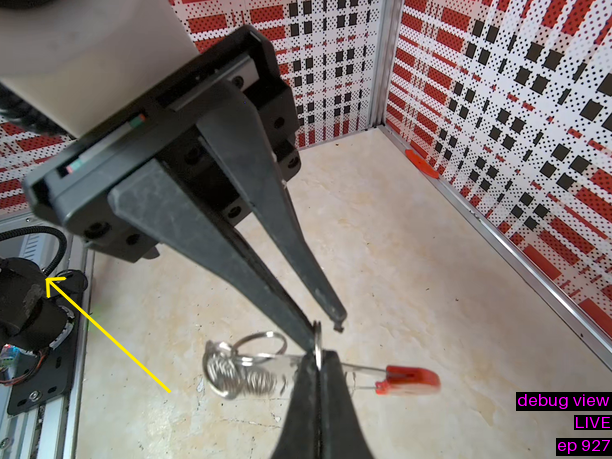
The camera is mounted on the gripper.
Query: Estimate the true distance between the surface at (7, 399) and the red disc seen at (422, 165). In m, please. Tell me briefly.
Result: 0.844 meters
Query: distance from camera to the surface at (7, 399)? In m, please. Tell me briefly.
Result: Approximately 0.406 meters.
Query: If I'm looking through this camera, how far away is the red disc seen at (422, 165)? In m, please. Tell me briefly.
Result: About 0.673 meters from the camera.
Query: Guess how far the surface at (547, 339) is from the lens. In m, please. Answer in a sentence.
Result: I'd estimate 0.408 meters.
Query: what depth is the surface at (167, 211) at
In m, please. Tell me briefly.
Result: Roughly 0.090 meters.
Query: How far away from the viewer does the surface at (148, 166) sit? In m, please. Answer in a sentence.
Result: Its depth is about 0.088 meters.
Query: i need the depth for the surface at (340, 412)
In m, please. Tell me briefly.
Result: Depth: 0.068 meters.
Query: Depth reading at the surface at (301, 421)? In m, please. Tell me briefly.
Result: 0.066 meters.
